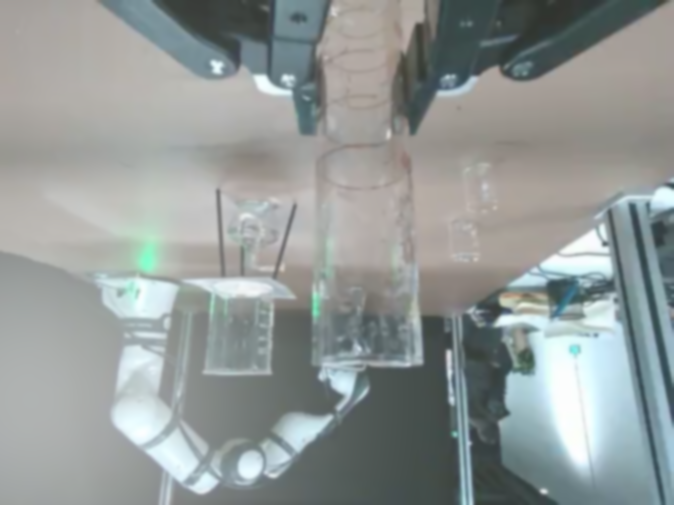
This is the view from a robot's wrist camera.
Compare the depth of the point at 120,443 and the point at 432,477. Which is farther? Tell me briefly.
Farther: the point at 432,477
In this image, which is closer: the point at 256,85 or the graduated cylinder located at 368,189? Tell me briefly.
the graduated cylinder located at 368,189
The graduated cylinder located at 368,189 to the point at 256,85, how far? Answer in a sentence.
It comes to 0.282 m.
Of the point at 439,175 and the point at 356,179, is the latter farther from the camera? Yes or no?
no
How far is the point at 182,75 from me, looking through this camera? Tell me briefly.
0.352 m from the camera.
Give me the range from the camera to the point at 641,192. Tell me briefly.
Around 0.548 m.
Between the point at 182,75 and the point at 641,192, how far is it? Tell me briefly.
Looks like 0.586 m.
